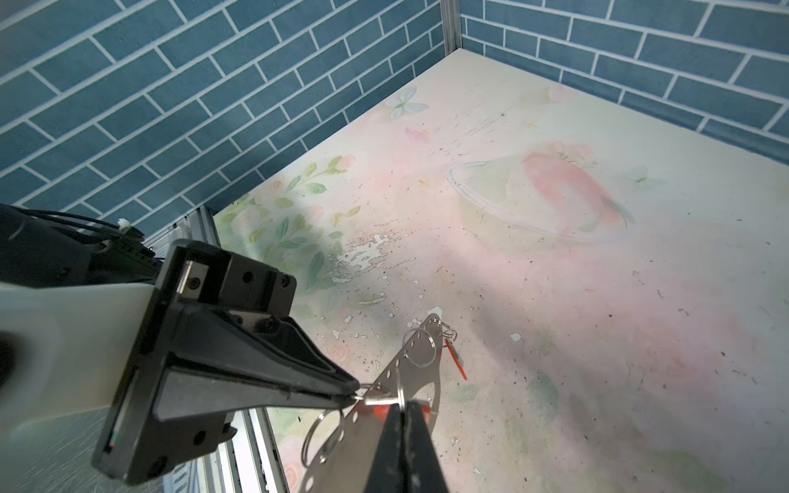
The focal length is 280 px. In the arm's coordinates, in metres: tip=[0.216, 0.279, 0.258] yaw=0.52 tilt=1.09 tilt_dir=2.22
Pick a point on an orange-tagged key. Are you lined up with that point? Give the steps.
Orange-tagged key: at (450, 346)
Going straight down, the gripper lands at: (456, 448)
Gap right in the image ≈ 0.005 m, after correcting for the viewing angle (in raw pixels, the point is left of the landing spot)
Gap up in the image ≈ 0.099 m
Image right, in the arm's axes = (cos(yaw), sin(yaw)) = (cos(0.52), sin(0.52)) = (0.868, 0.497)
Image up, in the arm's axes = (-sin(yaw), cos(yaw)) = (-0.497, 0.868)
Move = gap right · image right + gap up · image up = 0.005 · (0.868, 0.497) + 0.099 · (-0.497, 0.868) = (-0.045, 0.088) m
Target = tip + move = (0.216, 0.279) + (-0.045, 0.088) = (0.171, 0.367) m
Distance to move = √((-0.045)² + 0.088²) = 0.099 m
Lined up (within 0.02 m)? 0.099 ≥ 0.02, so no
